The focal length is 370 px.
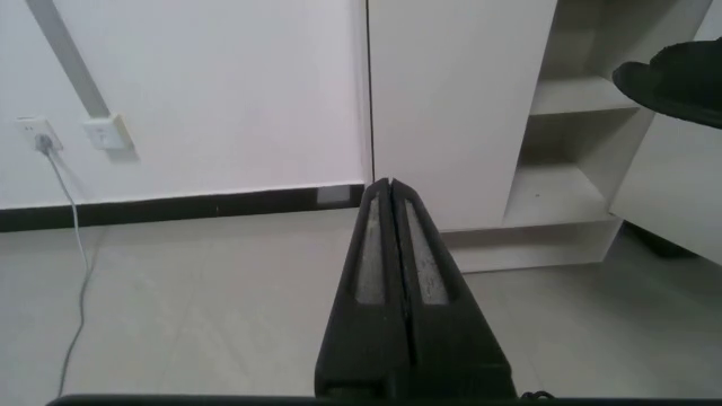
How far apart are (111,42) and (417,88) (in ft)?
1.656

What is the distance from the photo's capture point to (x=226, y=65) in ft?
2.005

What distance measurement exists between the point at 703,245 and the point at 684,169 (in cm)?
11.6

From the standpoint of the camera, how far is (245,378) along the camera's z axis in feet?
1.768

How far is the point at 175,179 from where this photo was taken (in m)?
0.730

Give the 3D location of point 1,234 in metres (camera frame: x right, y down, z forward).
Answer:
(-0.762, 0.056, 0.773)

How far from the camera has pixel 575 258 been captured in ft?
2.224

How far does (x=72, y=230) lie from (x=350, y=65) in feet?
2.224

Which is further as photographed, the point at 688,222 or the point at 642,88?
the point at 688,222

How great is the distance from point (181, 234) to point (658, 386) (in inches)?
33.57

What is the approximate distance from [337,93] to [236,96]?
0.179 meters

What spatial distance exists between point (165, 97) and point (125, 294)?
361 mm

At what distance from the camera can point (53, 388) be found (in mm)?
543

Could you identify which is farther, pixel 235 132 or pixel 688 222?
pixel 235 132

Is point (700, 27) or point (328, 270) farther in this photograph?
point (328, 270)

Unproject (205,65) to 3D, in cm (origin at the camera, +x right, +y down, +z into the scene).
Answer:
(-25.5, -23.8, 60.9)

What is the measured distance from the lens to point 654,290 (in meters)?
0.624

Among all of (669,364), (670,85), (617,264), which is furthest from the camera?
(617,264)

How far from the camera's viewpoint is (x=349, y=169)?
29.15 inches

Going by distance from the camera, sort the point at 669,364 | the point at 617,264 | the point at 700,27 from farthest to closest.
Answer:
1. the point at 617,264
2. the point at 669,364
3. the point at 700,27

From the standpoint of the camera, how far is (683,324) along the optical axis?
0.577 meters

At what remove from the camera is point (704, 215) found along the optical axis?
48.3 centimetres

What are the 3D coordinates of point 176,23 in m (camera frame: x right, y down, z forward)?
(-0.286, -0.292, 0.570)
